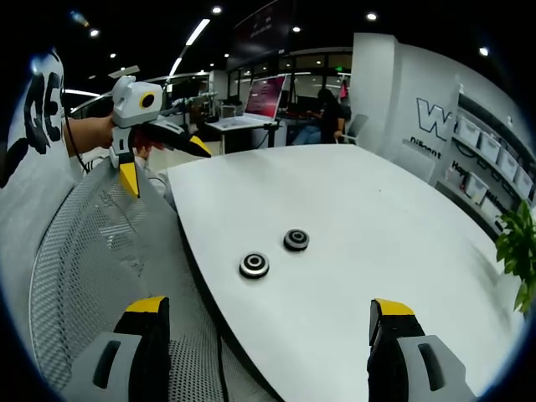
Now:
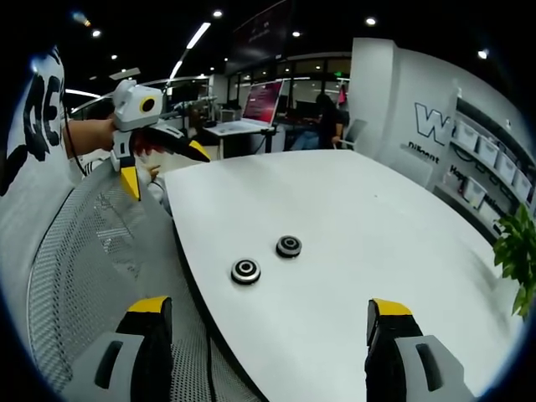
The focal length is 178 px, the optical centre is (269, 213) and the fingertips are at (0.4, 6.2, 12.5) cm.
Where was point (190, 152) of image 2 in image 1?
[191, 148]
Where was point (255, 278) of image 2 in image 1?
[263, 272]
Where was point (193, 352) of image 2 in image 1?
[200, 348]
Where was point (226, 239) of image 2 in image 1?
[233, 234]
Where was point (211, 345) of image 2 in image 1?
[221, 340]
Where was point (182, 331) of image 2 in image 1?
[188, 327]
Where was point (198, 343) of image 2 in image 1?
[206, 339]
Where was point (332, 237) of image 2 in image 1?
[338, 231]
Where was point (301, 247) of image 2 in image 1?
[309, 240]
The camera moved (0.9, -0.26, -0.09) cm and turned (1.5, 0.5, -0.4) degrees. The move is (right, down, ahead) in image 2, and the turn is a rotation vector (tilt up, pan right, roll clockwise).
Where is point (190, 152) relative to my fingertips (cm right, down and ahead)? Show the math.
Same point in image 1: (191, 148)
Lens distortion: too large to triangulate
Depth by eye ≈ 23.4 cm
Right of the camera ≈ -11.7 cm
Down from the camera ≈ -9.1 cm
Offset = (right, down, depth) - fingertips = (-11.7, -9.1, 23.4) - (0.4, 6.2, 12.5) = (-12.1, -15.3, 10.9) cm
Between the fingers? no
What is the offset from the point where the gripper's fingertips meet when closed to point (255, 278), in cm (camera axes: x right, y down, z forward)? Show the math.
Same point in image 1: (263, 272)
Lens distortion: small
Without the rotation = (263, 272) rotated by (-1.5, -0.5, 0.4) degrees = (261, 277)
Parallax in x = 261 - 255 = 6 px, too small to triangulate
Depth by eye ≈ 23.9 cm
Right of the camera ≈ -2.0 cm
Down from the camera ≈ 9.1 cm
Offset = (right, down, depth) - fingertips = (-2.0, 9.1, 23.9) - (0.4, 6.2, 12.5) = (-2.4, 2.9, 11.4) cm
Between the fingers? no
